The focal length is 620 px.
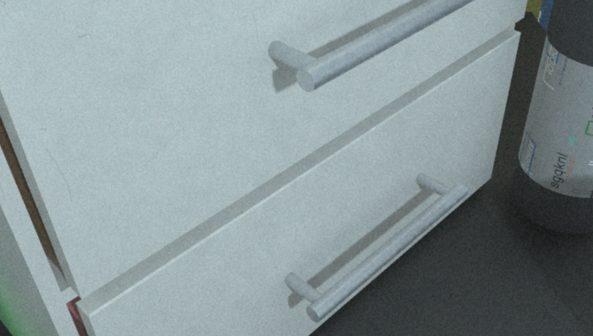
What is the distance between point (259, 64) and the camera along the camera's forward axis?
0.927ft

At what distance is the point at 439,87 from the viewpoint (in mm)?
415

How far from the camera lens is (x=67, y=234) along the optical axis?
0.248m

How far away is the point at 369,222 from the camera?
0.428 m

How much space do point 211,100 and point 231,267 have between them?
105mm

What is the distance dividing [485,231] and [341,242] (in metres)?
0.171

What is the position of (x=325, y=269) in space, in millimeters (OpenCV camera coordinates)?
(19, 67, 413)

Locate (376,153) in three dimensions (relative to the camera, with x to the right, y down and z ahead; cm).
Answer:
(5.0, -0.9, 39.3)

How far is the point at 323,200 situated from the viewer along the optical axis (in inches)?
14.68

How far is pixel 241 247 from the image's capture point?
1.099 feet

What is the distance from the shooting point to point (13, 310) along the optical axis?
1.223 ft

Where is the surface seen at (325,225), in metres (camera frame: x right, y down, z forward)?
(0.018, 0.036, 0.388)

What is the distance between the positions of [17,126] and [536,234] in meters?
0.430

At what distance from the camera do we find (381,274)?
0.491 m

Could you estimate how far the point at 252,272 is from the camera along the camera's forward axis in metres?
0.353

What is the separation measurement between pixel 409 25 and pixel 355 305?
24.5cm
